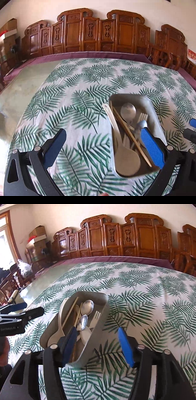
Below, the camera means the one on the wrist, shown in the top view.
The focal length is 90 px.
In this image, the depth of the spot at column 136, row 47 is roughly 105.4 cm.
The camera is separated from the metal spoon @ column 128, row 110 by 23.8 cm.
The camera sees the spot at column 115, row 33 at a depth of 99.3 cm.
